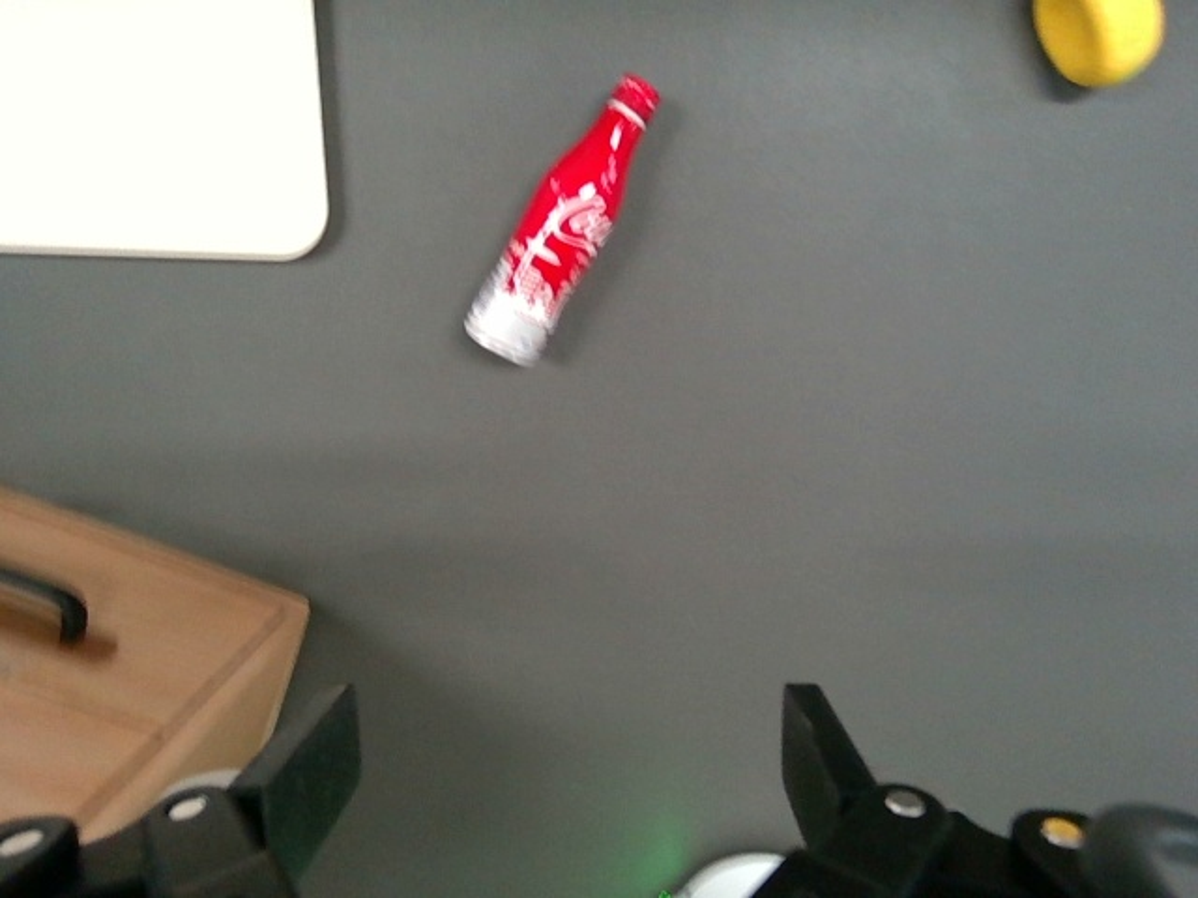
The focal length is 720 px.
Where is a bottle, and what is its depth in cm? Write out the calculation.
Pixel: (564, 225)
Opposite edges: (492, 354), (646, 82)
Size in the image = √((646 - 492)² + (354 - 82)²) = 313 px
Actual size ≈ 19.2 cm
Distance from the camera = focal length · actual size / size in the image = 720 · 19.2 / 313 = 44.2 cm
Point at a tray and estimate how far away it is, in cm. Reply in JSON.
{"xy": [150, 131], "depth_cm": 47.1}
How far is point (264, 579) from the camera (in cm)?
56.2
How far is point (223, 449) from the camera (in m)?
0.532
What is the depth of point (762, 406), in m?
0.523
